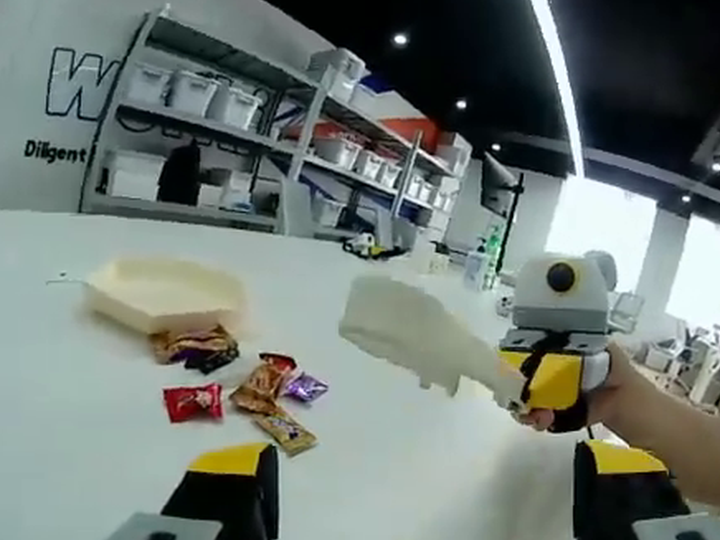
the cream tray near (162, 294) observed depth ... 15.1in
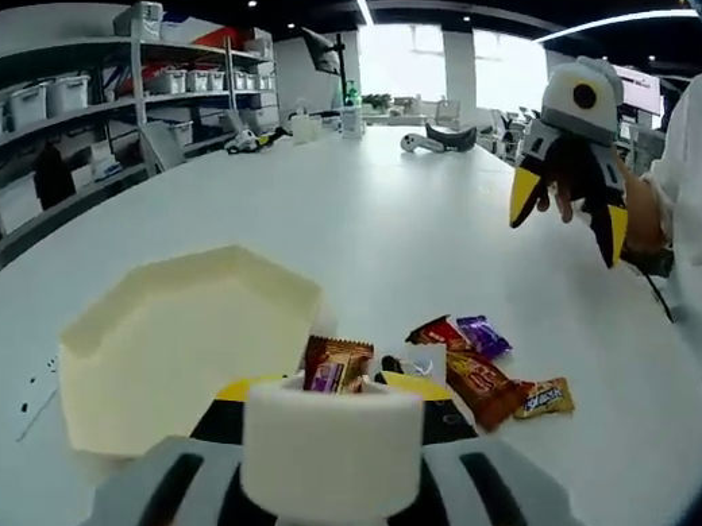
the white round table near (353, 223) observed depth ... 14.2in
